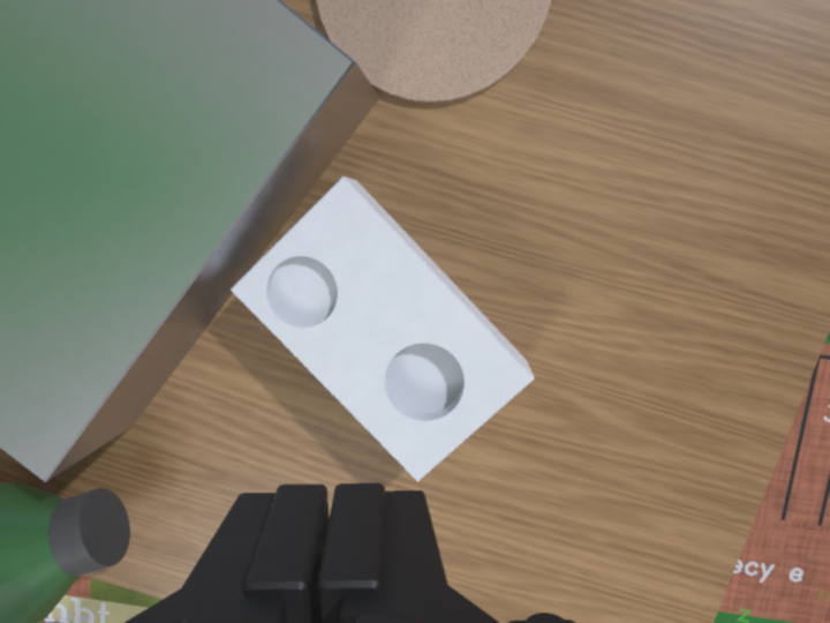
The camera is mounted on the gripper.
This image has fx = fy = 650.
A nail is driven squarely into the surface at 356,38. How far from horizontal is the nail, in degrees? About 90°
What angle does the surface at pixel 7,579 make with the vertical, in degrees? About 58°
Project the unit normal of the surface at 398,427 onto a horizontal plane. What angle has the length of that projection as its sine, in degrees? About 0°
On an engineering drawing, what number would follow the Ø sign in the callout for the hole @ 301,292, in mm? About 26mm
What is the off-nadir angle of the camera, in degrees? About 9°
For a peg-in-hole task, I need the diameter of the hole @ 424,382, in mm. About 29mm
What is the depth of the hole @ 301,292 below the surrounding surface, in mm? About 5mm
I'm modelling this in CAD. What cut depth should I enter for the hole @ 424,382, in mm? About 10mm
